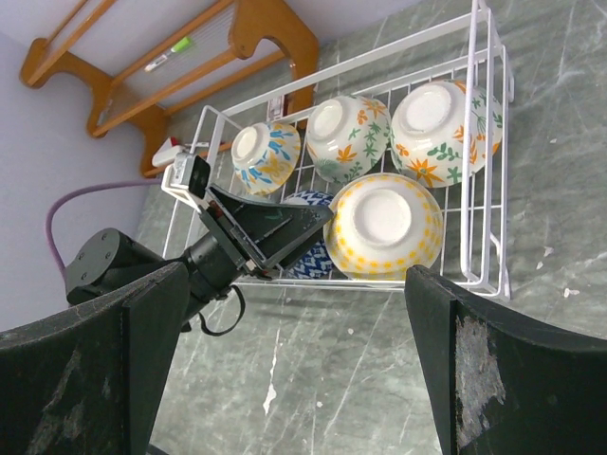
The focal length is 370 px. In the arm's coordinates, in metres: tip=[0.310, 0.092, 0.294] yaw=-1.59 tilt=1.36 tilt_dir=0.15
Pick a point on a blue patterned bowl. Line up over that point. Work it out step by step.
Blue patterned bowl: pixel (315, 264)
Where the gripper would land: (492, 337)
Gap right in the picture ≈ -0.161 m
Gap up in the picture ≈ 0.086 m
Picture right, in the arm's axes = (cos(yaw), sin(yaw)) = (cos(-1.59), sin(-1.59)) = (-0.019, -1.000)
Picture up, in the arm's axes = (-sin(yaw), cos(yaw)) = (1.000, -0.019)
Move = gap right * picture right + gap up * picture up = -0.161 * (-0.019, -1.000) + 0.086 * (1.000, -0.019) = (0.089, 0.159) m
New position = tip + move = (0.310, 0.092) + (0.089, 0.159) = (0.399, 0.251) m
Length of the move = sqrt(0.089^2 + 0.159^2) = 0.182 m
Already lined up (within 0.02 m)? 0.182 >= 0.02, so no
